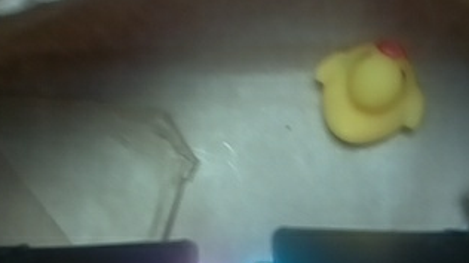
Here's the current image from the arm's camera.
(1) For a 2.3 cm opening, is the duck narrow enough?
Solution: no
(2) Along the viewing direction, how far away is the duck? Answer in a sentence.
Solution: The duck sits about 16.2 cm away.
